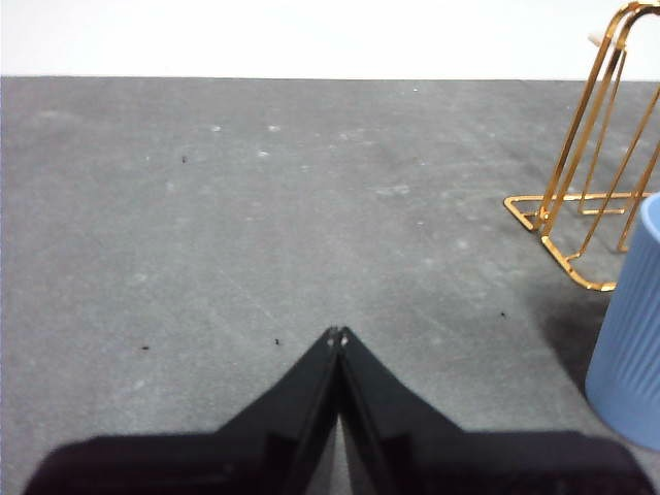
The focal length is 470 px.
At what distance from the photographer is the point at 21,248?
32.1cm

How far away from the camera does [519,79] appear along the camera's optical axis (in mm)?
730

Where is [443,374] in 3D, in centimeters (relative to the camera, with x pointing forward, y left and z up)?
(25.7, -5.8, -7.0)

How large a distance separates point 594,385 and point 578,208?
215 mm

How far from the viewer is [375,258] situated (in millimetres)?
339

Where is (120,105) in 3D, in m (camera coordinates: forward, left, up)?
(0.547, 0.253, 0.166)

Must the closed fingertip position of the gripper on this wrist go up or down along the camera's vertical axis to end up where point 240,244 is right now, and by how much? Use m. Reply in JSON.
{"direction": "up", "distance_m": 0.029}

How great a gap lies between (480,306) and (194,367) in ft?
0.588

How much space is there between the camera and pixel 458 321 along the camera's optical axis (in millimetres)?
292

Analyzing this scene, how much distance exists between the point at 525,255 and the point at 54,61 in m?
0.626

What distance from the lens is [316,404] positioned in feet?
0.294

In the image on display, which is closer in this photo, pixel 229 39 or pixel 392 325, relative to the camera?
pixel 392 325

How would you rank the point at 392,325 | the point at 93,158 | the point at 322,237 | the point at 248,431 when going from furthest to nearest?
the point at 93,158 → the point at 322,237 → the point at 392,325 → the point at 248,431

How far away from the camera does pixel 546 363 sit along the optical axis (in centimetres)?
27.0

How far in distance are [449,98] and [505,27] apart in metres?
0.176

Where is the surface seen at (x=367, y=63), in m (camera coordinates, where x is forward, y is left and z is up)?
(0.700, -0.045, 0.276)

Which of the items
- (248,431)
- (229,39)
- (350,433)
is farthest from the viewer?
(229,39)

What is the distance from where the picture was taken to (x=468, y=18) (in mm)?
691

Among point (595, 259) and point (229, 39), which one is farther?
point (229, 39)

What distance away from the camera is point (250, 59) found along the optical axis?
2.179ft

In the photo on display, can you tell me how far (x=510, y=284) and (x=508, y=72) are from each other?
0.549 metres

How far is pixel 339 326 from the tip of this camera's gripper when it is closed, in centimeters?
15.0

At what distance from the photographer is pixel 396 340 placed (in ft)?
0.903

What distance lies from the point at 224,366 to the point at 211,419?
1.25 inches

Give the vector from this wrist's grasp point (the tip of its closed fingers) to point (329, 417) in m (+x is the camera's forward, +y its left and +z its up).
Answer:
(-0.024, 0.002, -0.012)

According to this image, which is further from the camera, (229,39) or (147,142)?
(229,39)

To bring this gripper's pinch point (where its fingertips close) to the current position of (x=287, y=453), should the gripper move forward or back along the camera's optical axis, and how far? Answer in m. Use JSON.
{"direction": "back", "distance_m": 0.066}
